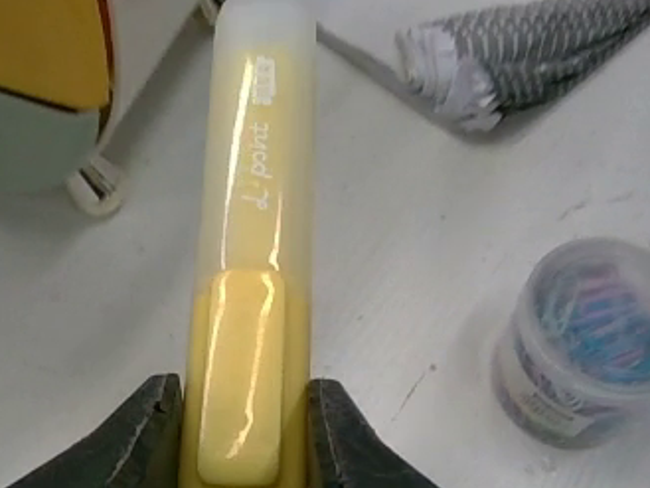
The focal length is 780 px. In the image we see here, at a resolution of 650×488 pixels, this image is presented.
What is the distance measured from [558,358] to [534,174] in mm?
124

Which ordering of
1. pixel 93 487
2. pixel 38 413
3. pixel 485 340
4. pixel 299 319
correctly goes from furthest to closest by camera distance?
pixel 485 340 → pixel 38 413 → pixel 299 319 → pixel 93 487

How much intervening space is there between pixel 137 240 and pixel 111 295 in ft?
0.09

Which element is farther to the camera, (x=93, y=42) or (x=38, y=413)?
(x=38, y=413)

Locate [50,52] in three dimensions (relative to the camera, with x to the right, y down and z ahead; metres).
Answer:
(-0.081, -0.056, 0.227)

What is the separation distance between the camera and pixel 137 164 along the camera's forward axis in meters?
0.35

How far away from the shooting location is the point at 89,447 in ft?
0.33

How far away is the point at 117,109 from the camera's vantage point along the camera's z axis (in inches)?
10.23

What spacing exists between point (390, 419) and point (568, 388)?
0.07m

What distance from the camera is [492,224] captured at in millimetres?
344

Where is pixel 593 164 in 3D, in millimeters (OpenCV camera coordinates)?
(122, -35, 365)

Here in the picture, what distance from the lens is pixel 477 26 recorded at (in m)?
0.37

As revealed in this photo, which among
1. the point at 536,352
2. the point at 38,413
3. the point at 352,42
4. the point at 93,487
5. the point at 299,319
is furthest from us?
the point at 352,42

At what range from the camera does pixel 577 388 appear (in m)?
0.25

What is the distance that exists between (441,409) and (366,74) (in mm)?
176

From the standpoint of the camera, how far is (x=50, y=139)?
26.1 centimetres

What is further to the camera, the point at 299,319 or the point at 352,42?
the point at 352,42

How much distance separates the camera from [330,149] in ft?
1.19

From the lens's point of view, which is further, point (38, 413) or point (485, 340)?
point (485, 340)

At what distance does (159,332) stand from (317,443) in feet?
0.69

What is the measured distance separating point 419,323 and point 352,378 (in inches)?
1.47

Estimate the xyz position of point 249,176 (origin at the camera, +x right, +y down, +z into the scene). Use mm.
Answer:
(-15, -13, 157)

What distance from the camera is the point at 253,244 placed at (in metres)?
0.15
